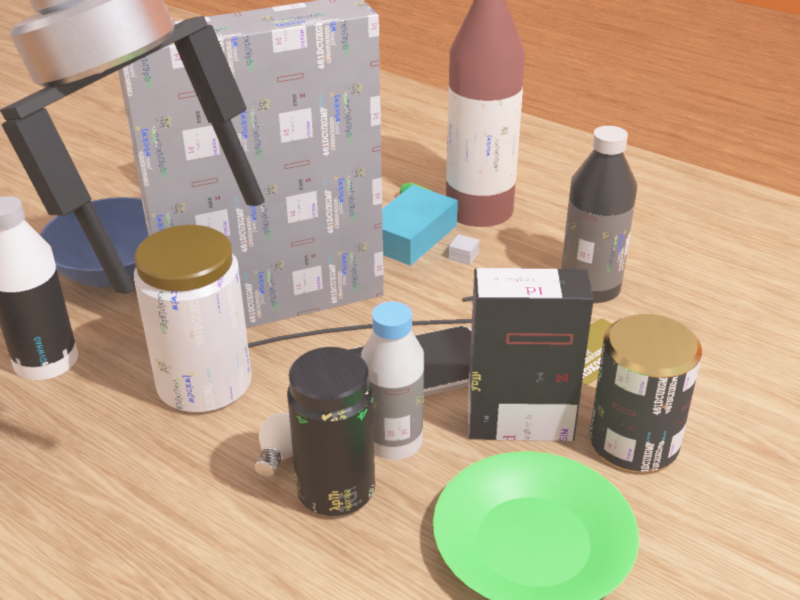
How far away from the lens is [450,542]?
2.422ft

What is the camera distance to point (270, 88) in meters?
0.831

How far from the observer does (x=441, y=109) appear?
132.6 cm

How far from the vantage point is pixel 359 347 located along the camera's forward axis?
0.928 m

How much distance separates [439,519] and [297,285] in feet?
0.980

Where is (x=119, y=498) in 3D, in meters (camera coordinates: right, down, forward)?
(-0.220, 0.156, 0.795)

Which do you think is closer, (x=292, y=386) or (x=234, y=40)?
(x=292, y=386)

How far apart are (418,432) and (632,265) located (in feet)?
1.132

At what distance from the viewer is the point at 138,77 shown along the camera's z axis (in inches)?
30.89

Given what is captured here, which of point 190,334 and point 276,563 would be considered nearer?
point 276,563

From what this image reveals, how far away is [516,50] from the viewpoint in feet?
3.271

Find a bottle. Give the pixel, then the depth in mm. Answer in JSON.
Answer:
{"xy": [32, 300], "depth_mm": 857}

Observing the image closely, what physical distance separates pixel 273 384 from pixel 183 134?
0.232 m

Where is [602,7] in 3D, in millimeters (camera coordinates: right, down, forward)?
(727, -1050, 3637)

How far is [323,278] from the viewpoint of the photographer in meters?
0.963

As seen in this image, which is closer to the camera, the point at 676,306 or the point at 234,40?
the point at 234,40

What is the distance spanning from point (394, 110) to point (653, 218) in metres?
0.389

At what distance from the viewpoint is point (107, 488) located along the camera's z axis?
0.803 m
